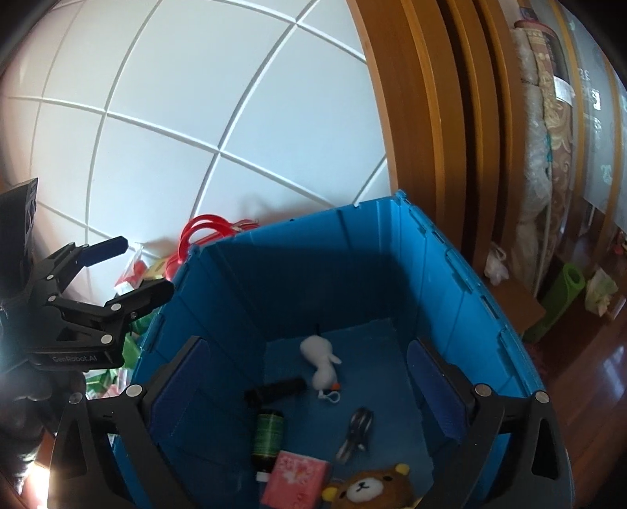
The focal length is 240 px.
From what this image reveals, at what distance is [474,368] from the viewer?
17.5 cm

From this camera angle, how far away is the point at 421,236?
291mm

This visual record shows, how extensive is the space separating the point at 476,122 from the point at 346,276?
1.534 feet

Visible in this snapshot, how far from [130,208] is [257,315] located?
562mm

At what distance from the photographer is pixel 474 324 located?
18.2 cm

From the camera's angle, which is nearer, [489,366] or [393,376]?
[489,366]

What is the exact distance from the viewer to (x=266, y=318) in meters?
0.51

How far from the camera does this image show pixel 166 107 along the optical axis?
0.46 meters

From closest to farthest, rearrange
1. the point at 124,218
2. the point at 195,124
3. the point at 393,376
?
the point at 393,376 < the point at 195,124 < the point at 124,218

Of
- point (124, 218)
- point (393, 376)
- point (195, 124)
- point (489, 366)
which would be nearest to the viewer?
point (489, 366)

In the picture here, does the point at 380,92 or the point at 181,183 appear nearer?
the point at 380,92

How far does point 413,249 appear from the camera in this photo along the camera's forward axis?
32.9 centimetres

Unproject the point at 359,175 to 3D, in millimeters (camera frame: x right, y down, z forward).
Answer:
(122, -210, 608)

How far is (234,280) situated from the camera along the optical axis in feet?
1.50

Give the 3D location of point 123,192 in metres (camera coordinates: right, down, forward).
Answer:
(-0.600, -0.205, 0.571)

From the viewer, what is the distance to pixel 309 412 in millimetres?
387

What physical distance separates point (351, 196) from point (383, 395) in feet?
1.63

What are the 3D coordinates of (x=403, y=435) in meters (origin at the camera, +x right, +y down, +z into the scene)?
(0.159, 0.310, 0.308)

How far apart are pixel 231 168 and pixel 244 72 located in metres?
0.26

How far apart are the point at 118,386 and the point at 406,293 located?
68.9 centimetres

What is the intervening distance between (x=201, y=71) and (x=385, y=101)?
0.44m

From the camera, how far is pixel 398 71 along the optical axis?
366mm
